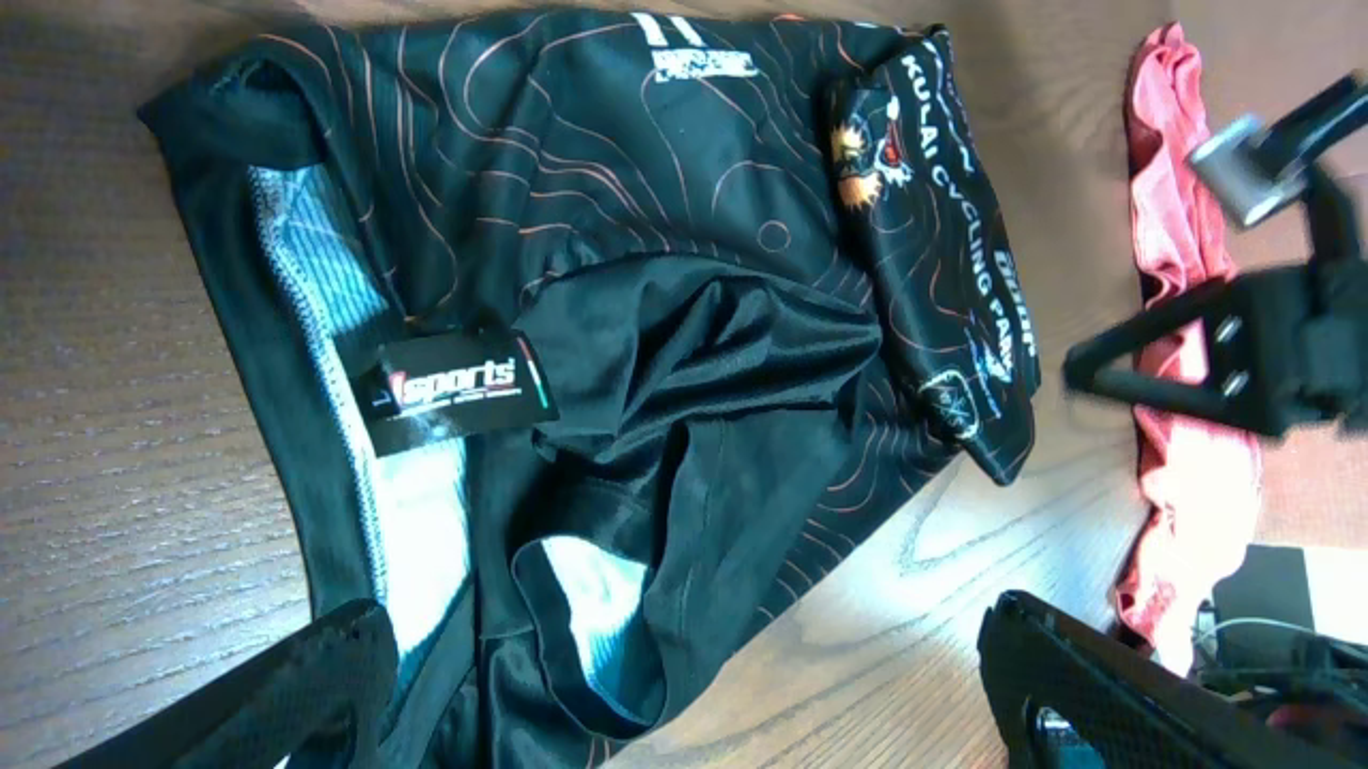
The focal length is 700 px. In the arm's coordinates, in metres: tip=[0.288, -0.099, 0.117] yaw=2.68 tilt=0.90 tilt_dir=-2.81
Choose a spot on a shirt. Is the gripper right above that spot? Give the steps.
Shirt: pixel (685, 366)
Where the gripper would land: (375, 550)
Error right in the picture: about 0.100 m
Error up in the picture: about 0.062 m
Picture right, in the arm's axes = (cos(yaw), sin(yaw)) = (cos(2.68), sin(2.68)) = (-0.895, 0.445)
Picture up, in the arm's axes = (-sin(yaw), cos(yaw)) = (-0.445, -0.895)
Move = error right * picture right + error up * picture up = 0.100 * (-0.895, 0.445) + 0.062 * (-0.445, -0.895) = (-0.117, -0.011) m
Goal = tip + move = (0.288, -0.099) + (-0.117, -0.011) = (0.171, -0.110) m
Distance to move = sqrt((-0.117)^2 + (-0.011)^2) = 0.118 m
Lined up (within 0.02 m)? 0.118 >= 0.02, so no
